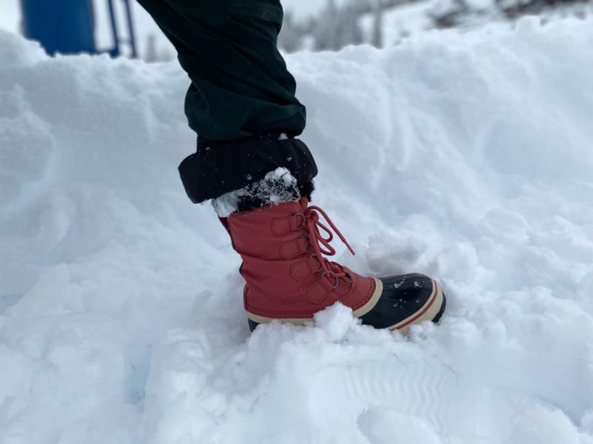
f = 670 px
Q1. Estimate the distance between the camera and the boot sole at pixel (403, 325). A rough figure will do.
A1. It's roughly 973 mm from the lens.

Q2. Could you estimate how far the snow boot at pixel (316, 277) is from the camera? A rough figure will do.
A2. The camera is 966 mm from the snow boot at pixel (316, 277).

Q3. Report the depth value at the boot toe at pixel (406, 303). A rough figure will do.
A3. The boot toe at pixel (406, 303) sits about 978 mm away.

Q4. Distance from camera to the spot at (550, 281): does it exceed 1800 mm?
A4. Nope

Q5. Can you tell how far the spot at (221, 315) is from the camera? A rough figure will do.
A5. It's roughly 1049 mm from the lens.

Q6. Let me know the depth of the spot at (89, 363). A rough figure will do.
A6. About 914 mm from the camera.

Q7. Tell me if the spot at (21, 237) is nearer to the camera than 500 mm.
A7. Nope

